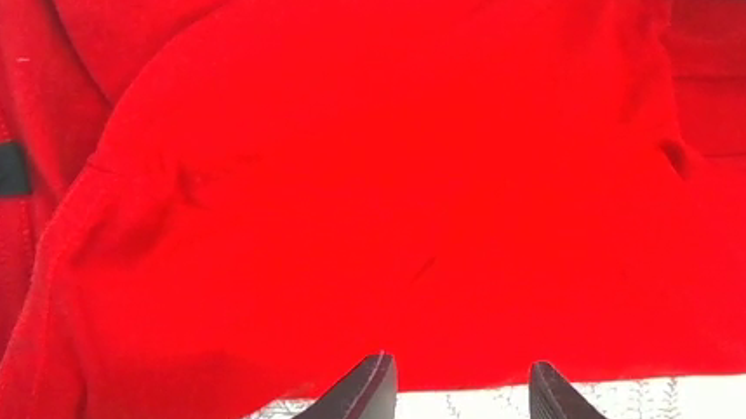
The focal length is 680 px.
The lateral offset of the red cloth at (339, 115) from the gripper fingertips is 4.0 cm left.
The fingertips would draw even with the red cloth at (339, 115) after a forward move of 10.5 cm.
